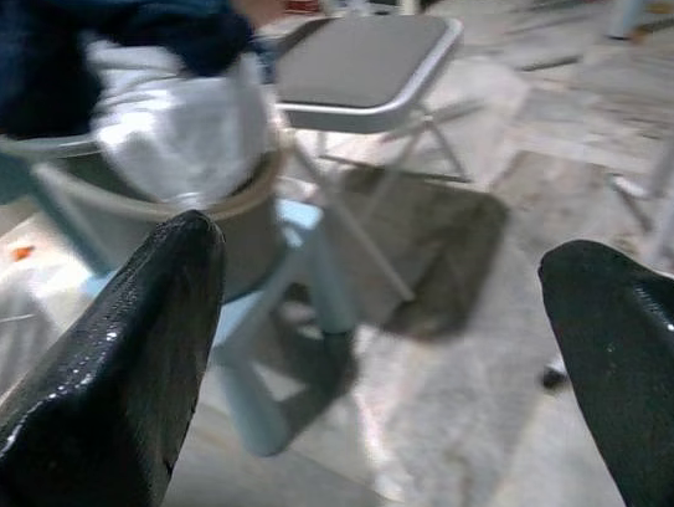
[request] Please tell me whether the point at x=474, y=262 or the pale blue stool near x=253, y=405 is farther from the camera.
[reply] point at x=474, y=262
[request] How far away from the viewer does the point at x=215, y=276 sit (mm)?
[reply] 92
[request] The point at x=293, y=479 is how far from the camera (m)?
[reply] 0.833
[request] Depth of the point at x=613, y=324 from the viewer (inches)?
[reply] 3.0
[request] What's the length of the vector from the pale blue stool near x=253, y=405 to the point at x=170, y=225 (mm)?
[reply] 745
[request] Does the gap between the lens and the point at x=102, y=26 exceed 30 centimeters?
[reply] yes
